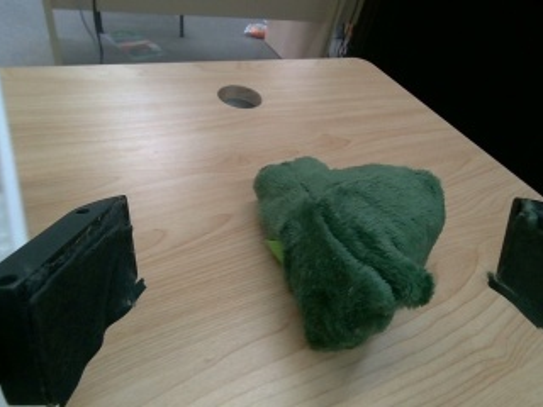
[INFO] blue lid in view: 0
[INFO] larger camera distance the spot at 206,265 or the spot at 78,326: the spot at 206,265
